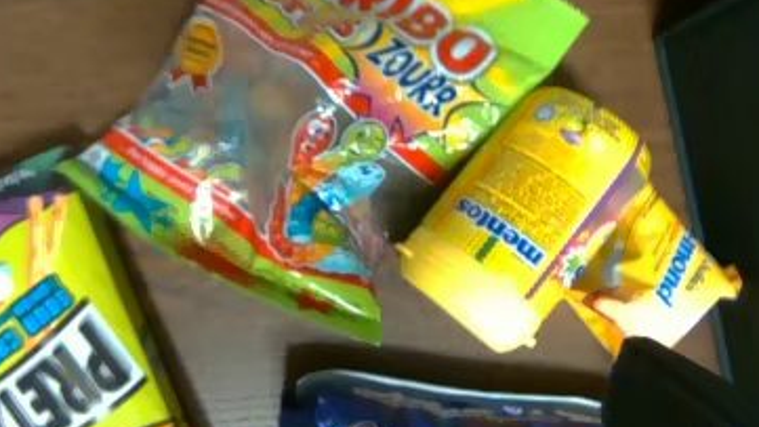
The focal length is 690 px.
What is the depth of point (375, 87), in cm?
27.0
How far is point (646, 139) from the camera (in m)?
0.296
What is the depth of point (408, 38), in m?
0.269
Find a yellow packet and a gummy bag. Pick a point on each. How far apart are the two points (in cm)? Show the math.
Yellow packet: pixel (652, 282), depth ≈ 25.0 cm
Gummy bag: pixel (373, 36), depth ≈ 26.9 cm
Gap across the image ≈ 13.7 cm
Depth gap = 26.9 - 25.0 = 1.9 cm
Distance = √(gap across the image² + depth gap²) = √(13.7² + 1.9²) = 13.8 cm
